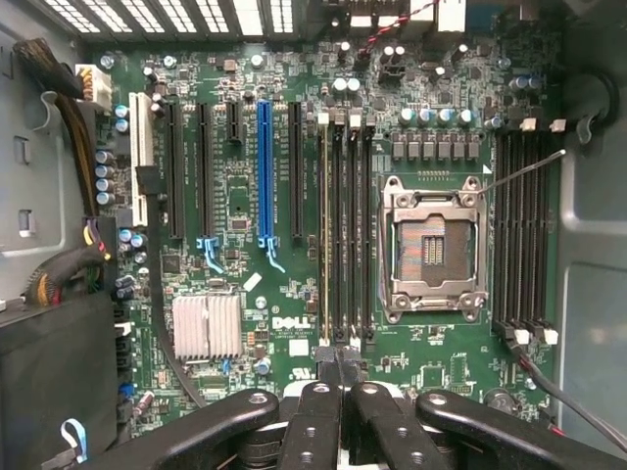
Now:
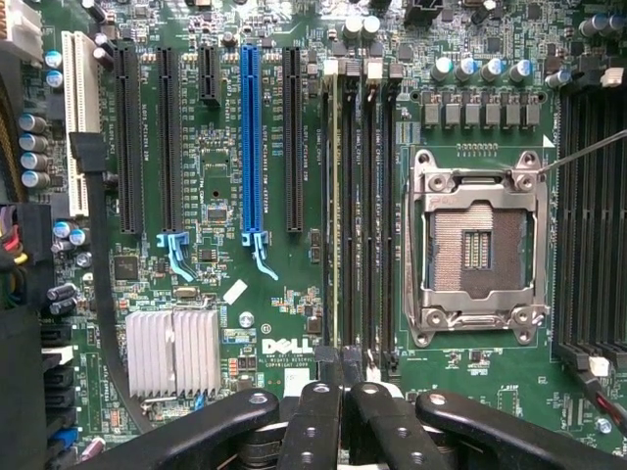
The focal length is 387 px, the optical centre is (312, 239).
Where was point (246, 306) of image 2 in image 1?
[260, 293]
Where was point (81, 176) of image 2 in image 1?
[142, 197]
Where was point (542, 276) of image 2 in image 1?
[483, 270]
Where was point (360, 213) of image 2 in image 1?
[345, 223]
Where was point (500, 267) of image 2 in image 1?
[451, 263]
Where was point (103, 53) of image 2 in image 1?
[158, 107]
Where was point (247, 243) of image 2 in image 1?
[262, 245]
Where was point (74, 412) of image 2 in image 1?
[131, 372]
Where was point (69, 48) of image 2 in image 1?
[134, 105]
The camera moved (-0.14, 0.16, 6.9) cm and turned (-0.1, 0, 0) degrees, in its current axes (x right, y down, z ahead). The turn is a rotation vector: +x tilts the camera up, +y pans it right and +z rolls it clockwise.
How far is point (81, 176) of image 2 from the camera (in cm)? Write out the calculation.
In image 1: (142, 197)
Lens distortion: small
Corrected for the turn = (142, 197) rotated by (0.1, 0, 0) degrees = (142, 196)
Disparity in x = 142 − 81 = 61 px
Pixels from centre = 142 − 312 = -170 px
Depth = (focal length × move right − pixels from centre × move ahead) / disparity = (387 × (-0.14) − (-170) × 6.9) / 61 = (-54.18 − (-1173)) / 61 = 1118.82 / 61 = 18.3 cm
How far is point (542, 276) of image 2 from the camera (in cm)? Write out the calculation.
In image 1: (483, 270)
Lens distortion: small
Corrected for the turn = (483, 270) rotated by (0.1, 0, 0) degrees = (483, 269)
Disparity in x = 483 − 542 = -59 px
Pixels from centre = 483 − 312 = 171 px
Depth = (focal length × move right − pixels from centre × move ahead) / disparity = (387 × (-0.14) − 171 × 6.9) / (-59) = (-54.18 − 1179.9) / (-59) = -1234.08 / (-59) = 20.9 cm
